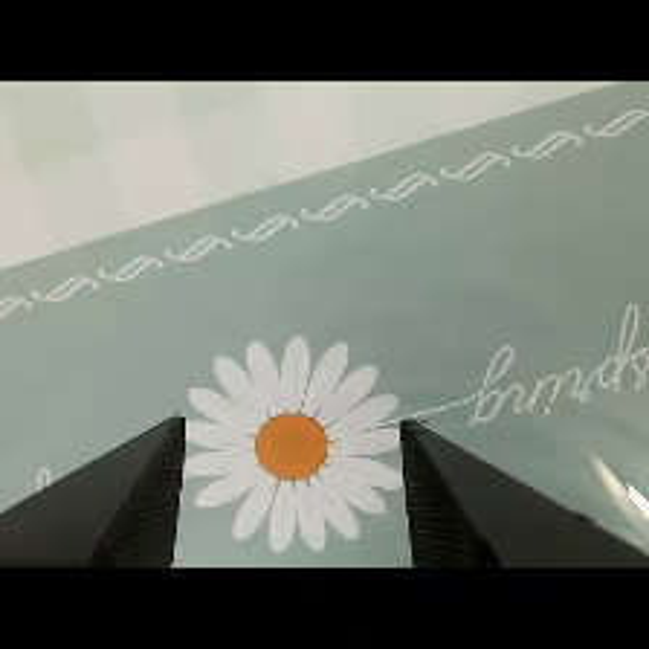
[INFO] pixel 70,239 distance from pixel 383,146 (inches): 6
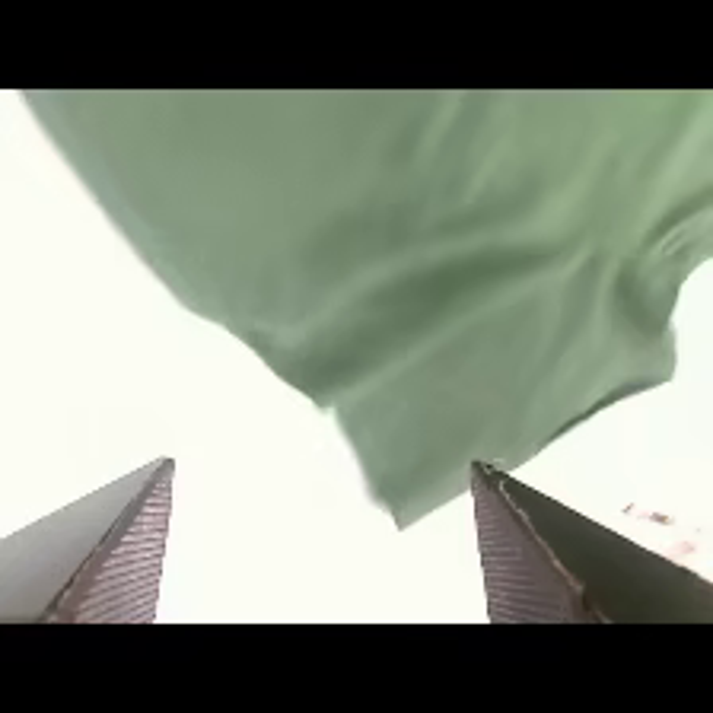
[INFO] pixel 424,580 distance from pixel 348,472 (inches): 5
